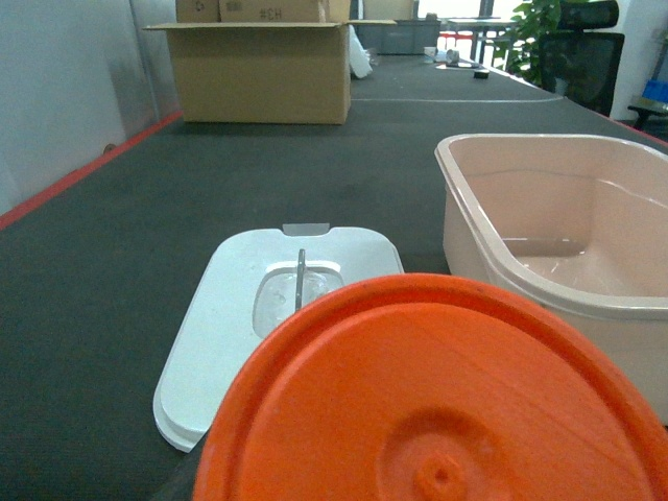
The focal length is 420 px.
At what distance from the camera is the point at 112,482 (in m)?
0.30

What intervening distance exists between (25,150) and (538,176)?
2.782 feet

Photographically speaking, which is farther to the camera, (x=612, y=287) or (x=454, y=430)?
(x=612, y=287)

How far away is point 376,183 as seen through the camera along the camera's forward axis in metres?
0.79

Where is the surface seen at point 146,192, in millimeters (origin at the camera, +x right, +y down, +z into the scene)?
(-354, -123, 753)

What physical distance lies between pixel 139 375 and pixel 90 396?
41mm

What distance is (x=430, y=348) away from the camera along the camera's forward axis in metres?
0.08

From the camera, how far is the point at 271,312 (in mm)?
441

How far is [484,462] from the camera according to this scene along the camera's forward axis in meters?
0.07

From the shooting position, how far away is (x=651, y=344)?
0.833 feet

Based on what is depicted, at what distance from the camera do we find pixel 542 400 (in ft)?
0.24

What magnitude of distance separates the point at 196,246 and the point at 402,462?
0.56m

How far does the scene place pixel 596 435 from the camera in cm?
6.9

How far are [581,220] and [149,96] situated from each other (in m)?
1.17

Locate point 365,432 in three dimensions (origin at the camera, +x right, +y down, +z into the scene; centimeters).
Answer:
(0.4, 3.0, 7.2)

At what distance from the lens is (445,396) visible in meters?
0.07

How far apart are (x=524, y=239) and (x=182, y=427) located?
45.0 centimetres

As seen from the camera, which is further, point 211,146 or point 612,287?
point 211,146

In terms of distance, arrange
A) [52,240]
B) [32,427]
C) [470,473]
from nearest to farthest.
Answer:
1. [470,473]
2. [32,427]
3. [52,240]

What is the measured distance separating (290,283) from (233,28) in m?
0.83

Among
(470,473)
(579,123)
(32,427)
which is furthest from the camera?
(579,123)

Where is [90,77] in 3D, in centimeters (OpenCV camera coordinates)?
(-56.5, -41.0, 93.2)

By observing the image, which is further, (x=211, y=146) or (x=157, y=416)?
(x=211, y=146)
